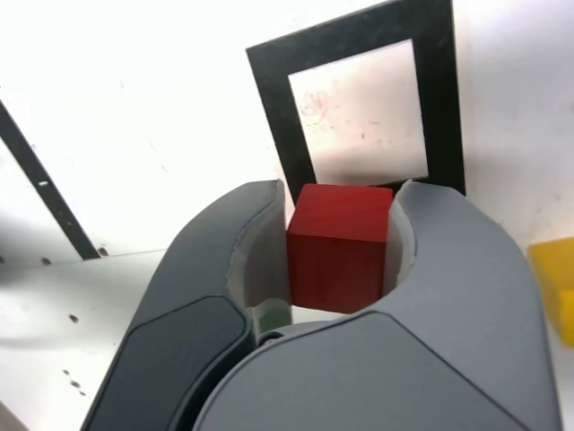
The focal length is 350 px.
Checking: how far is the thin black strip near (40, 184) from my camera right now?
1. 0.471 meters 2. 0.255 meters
2
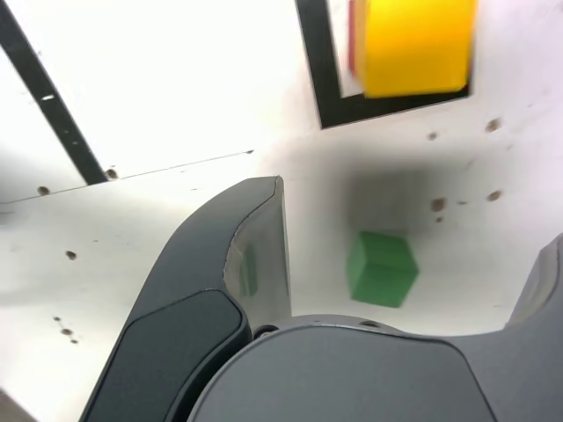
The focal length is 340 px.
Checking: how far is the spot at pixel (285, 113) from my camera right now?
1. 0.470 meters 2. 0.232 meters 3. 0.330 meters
2
